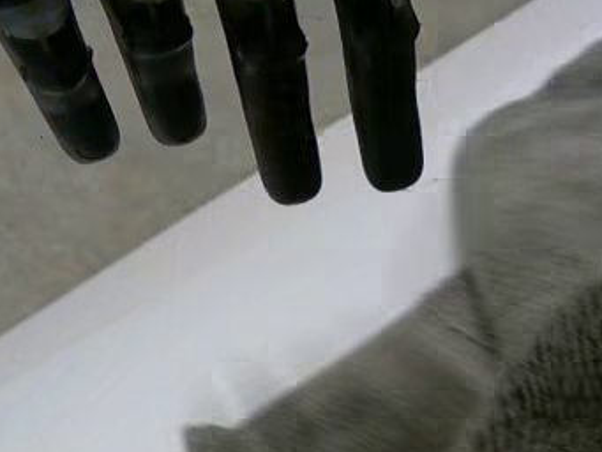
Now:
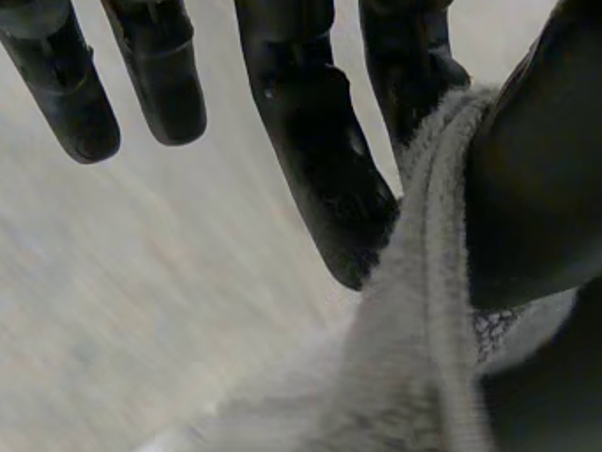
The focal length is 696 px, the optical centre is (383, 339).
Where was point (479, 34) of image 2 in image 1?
out of view
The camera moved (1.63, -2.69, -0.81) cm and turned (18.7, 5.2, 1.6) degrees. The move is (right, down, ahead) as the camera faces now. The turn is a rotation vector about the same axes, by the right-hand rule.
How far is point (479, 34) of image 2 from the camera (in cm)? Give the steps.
Same point in image 1: out of view, so can't triangulate
Estimated depth ≈ 73.8 cm
